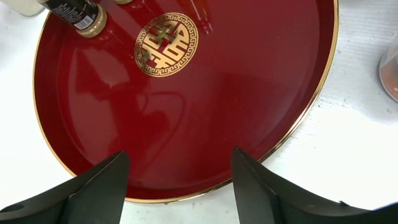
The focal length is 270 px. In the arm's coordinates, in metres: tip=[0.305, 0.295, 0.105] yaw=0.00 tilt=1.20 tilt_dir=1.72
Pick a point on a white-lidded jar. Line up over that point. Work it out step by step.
White-lidded jar: pixel (395, 71)
Where the gripper would land: (217, 171)
Error right in the picture ≈ 0.126 m
Error up in the picture ≈ 0.053 m
Picture right, in the arm's axes = (cos(yaw), sin(yaw)) = (cos(0.00), sin(0.00)) = (1.000, 0.000)
Picture up, in the arm's axes = (-sin(yaw), cos(yaw)) = (0.000, 1.000)
Move = error right * picture right + error up * picture up = 0.126 * (1.000, 0.000) + 0.053 * (0.000, 1.000) = (0.126, 0.053) m
Target = tip + move = (0.305, 0.295) + (0.126, 0.053) = (0.431, 0.348) m
Distance to move = sqrt(0.126^2 + 0.053^2) = 0.137 m
Lined up to begin with (within 0.02 m)? 0.137 >= 0.02, so no
